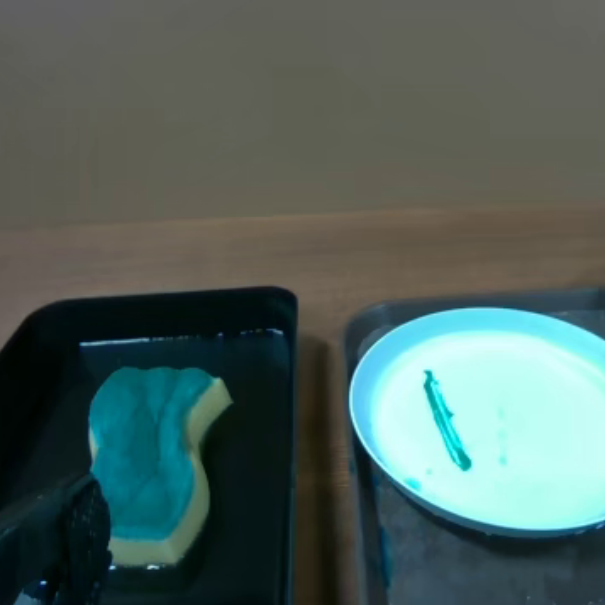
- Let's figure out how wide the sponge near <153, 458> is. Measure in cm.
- 5.6 cm
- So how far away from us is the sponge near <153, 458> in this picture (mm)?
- 280 mm
